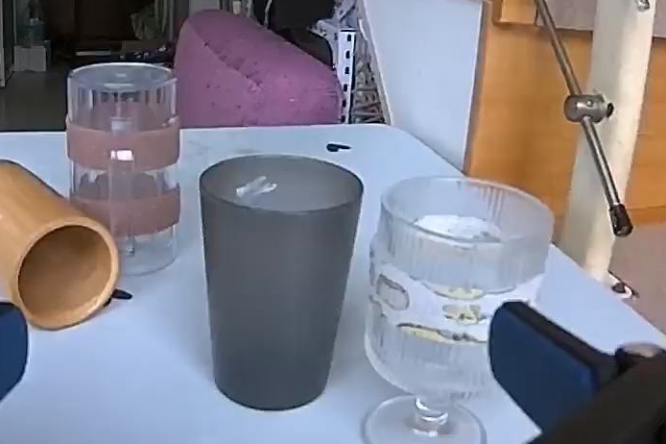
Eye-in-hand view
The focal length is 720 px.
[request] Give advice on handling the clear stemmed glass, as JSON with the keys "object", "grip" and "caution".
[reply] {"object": "clear stemmed glass", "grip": "gentle, around the bowl", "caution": "It may be fragile, so keep it upright and avoid knocking it against other objects."}
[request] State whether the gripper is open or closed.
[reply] The gripper is open.
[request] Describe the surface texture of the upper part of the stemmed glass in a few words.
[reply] Vertical ribbed texture
[request] how long is the upright grey tumbler seen at 278,282 actually, not in the image
[reply] 0.127 m
[request] Looking at the upright grey tumbler seen at 278,282, how wide is it?
[reply] 0.065 m
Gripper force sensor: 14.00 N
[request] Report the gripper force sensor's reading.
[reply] The gripper force sensor reads 14.00 N.
